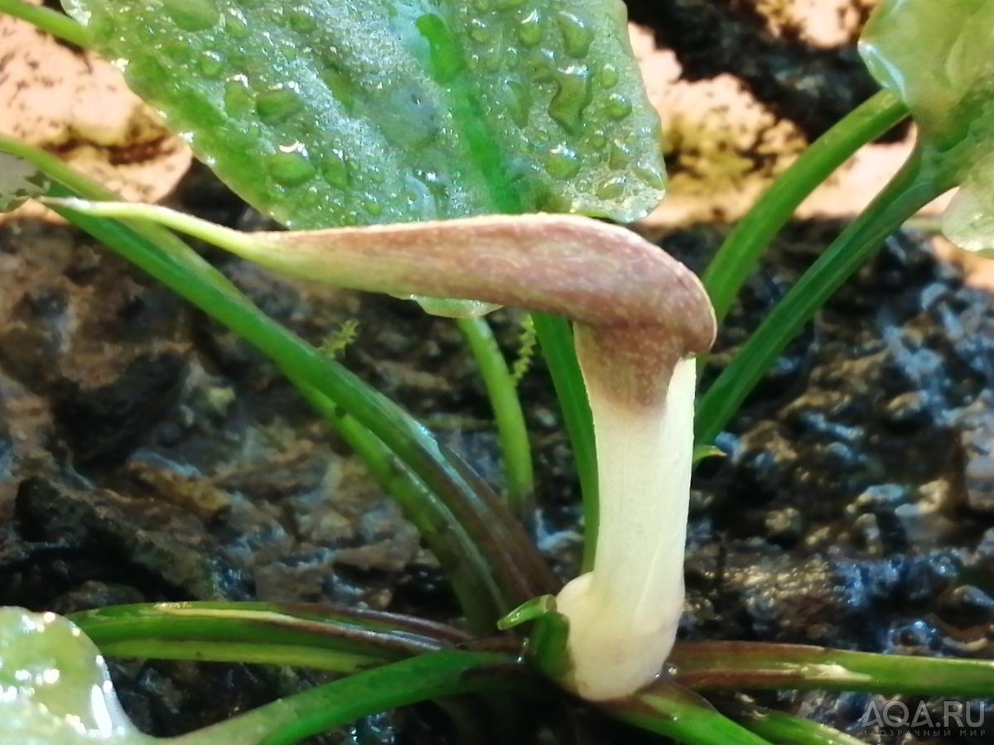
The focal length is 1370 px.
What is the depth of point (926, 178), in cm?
10.4
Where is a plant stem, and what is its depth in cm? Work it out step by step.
Location: (817, 289)
Edges: (696, 436), (933, 160)
Size in pixels = √((933 - 696)² + (436 - 160)²) = 364 px
Actual size ≈ 3.0 cm
Depth = focal length × actual size / size in pixels = 1370 × 3.0 / 364 = 11.3 cm
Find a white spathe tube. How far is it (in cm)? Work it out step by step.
Location: (634, 543)
Edges: (607, 699), (679, 362)
Size in pixels = √((679 - 607)² + (699 - 362)²) = 345 px
Actual size ≈ 2.4 cm
Depth = focal length × actual size / size in pixels = 1370 × 2.4 / 345 = 9.5 cm
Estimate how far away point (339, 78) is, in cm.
9.3
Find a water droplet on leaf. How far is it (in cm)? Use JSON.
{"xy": [571, 98], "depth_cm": 9.8}
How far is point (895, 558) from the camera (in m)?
0.127
